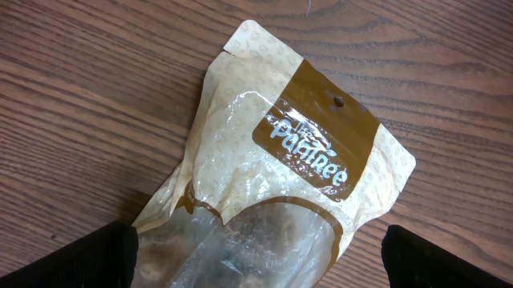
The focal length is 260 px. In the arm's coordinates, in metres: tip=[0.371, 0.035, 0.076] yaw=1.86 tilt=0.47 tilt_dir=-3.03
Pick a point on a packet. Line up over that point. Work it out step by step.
Packet: at (294, 169)
Where the gripper would land: (247, 204)
Gap right in the image: about 0.028 m
Gap up in the image: about 0.020 m
Image right, in the arm's axes = (cos(yaw), sin(yaw)) = (cos(1.86), sin(1.86)) = (-0.285, 0.958)
Image up, in the arm's axes = (-sin(yaw), cos(yaw)) = (-0.958, -0.285)
Move = gap right * image right + gap up * image up = 0.028 * (-0.285, 0.958) + 0.020 * (-0.958, -0.285) = (-0.027, 0.021) m
New position = tip + move = (0.371, 0.035) + (-0.027, 0.021) = (0.344, 0.056) m
Distance to move = sqrt((-0.027)^2 + 0.021^2) = 0.034 m
Already lined up (within 0.02 m)? 0.034 >= 0.02, so no
